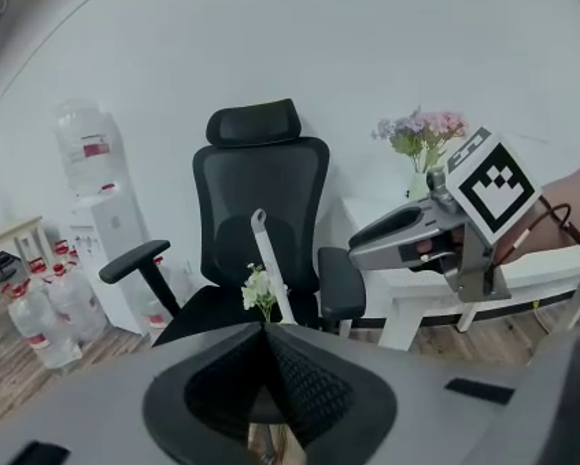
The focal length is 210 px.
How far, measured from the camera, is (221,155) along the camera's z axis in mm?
756

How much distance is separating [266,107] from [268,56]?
8.96 inches

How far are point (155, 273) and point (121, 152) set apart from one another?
2.620ft

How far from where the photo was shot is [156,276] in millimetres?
589

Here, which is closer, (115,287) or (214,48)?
(214,48)

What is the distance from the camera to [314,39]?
61.6 centimetres

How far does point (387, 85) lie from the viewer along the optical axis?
67.2 centimetres

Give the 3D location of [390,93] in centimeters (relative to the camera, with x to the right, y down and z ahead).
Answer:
(40.2, -52.9, 68.4)

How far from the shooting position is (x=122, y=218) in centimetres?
90.7

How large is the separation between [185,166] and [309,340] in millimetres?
1003

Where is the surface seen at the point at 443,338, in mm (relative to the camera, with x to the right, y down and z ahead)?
(1016, 687, 1142)

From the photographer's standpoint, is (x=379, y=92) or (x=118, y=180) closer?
(x=379, y=92)

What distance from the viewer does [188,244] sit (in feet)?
3.493

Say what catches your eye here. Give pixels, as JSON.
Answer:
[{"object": "broom handle", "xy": [259, 240]}]

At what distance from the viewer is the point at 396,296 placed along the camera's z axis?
1.103 ft

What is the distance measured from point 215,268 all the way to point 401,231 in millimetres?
763

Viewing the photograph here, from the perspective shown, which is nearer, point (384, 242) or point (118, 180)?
point (384, 242)

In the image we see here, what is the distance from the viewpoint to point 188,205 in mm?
963
